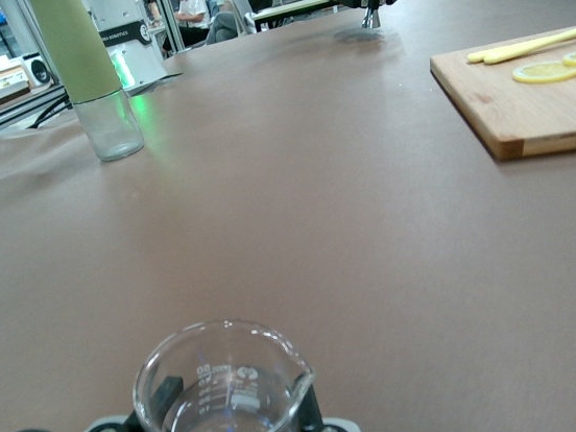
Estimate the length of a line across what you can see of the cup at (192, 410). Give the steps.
Real span ~ 5.0 cm
Opposite edges: (135, 410), (297, 410)
Apparent span = 297 - 135 = 162 px
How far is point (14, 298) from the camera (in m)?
0.315
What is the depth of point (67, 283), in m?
0.317
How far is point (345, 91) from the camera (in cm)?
57.9
